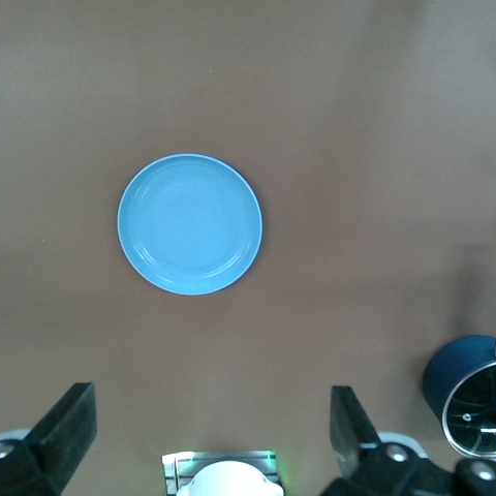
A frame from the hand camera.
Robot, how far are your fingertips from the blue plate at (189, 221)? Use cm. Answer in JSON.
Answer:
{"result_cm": 41.7}
